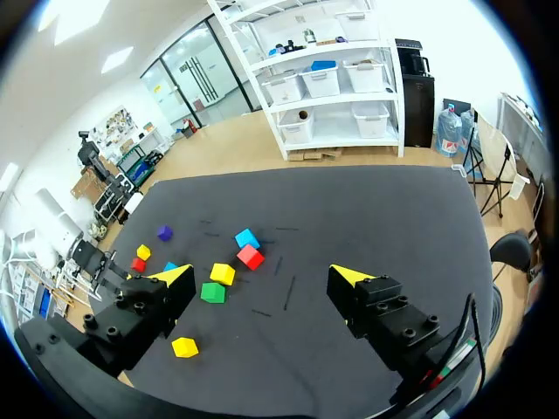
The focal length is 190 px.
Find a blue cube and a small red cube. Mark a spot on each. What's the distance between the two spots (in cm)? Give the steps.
Blue cube: at (245, 237), depth ≈ 33.1 cm
Small red cube: at (249, 255), depth ≈ 30.2 cm
Difference in the image plane ≈ 2.6 cm
Depth difference = 33.1 − 30.2 = 2.9 cm
Straight-line distance = √(difference in the image plane² + depth difference²) = √(2.6² + 2.9²) = 3.9 cm
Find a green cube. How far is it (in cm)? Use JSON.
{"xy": [212, 290], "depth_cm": 27.8}
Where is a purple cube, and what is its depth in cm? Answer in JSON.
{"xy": [166, 233], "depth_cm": 45.4}
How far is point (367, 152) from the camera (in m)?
1.44
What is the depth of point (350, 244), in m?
0.27
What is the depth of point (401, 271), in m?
0.20
